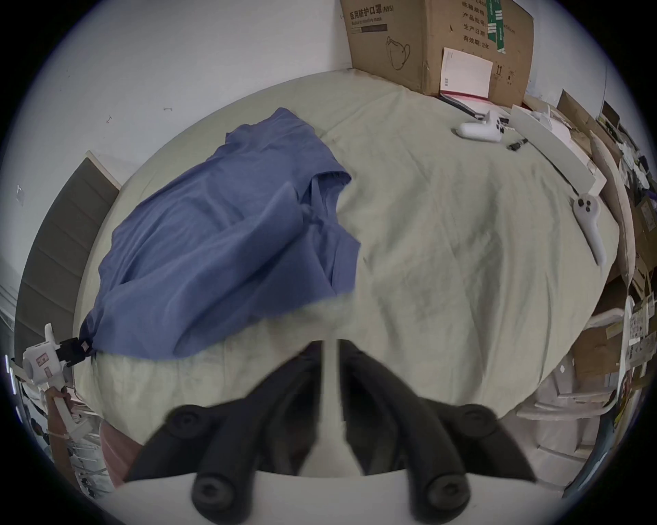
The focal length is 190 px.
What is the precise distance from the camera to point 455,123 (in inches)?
10.32

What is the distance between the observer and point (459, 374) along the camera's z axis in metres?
0.114

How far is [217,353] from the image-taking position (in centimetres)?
15.4

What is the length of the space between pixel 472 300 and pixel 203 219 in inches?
13.05

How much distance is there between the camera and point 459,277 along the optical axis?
0.148 metres

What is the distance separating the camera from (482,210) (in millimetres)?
173

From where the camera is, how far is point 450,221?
6.80 inches

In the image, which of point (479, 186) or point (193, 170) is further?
point (193, 170)

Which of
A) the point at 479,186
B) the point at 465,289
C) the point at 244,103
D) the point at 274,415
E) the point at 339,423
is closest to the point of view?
the point at 274,415

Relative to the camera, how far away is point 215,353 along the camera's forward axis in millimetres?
155

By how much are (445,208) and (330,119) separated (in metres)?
0.275

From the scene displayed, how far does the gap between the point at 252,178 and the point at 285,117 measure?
20.5cm

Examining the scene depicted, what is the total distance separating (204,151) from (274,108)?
0.707 feet

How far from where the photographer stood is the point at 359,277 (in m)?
0.165

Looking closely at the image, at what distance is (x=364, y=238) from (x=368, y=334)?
87 mm

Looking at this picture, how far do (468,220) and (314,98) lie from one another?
1.567 ft

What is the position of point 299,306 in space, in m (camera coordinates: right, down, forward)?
(-0.024, 0.037, 0.161)

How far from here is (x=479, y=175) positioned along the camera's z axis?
0.642ft

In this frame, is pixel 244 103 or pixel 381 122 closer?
pixel 381 122

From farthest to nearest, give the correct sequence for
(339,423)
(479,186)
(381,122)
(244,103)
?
(244,103), (381,122), (479,186), (339,423)

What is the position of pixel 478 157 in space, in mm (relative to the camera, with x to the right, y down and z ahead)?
(231, -163, 212)

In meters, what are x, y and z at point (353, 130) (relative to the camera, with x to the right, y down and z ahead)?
(0.041, -0.220, 0.273)

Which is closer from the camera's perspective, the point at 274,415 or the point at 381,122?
the point at 274,415
